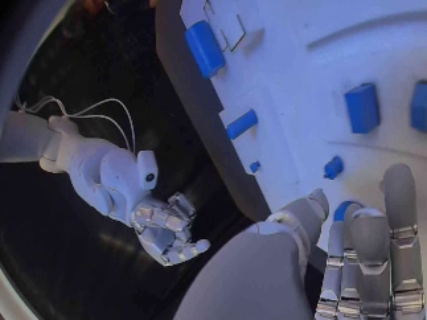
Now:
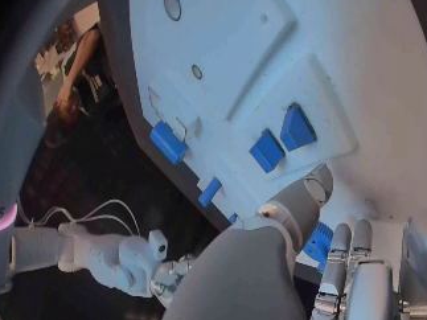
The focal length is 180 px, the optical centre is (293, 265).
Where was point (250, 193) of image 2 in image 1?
[290, 146]
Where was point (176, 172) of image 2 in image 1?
[193, 93]
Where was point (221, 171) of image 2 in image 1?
[263, 105]
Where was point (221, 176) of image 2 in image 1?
[261, 112]
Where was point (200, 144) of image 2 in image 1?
[246, 64]
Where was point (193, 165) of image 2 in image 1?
[222, 90]
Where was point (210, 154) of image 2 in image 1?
[257, 81]
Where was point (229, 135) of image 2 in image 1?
[299, 67]
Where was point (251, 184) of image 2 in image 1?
[299, 136]
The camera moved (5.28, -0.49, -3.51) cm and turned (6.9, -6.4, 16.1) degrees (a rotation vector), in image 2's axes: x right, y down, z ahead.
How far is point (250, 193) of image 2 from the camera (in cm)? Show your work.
In image 1: (290, 146)
Lens distortion: too large to triangulate
Estimated depth ≈ 24.6 cm
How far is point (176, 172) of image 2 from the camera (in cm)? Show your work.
In image 1: (193, 93)
Lens distortion: too large to triangulate
Estimated depth ≈ 44.4 cm
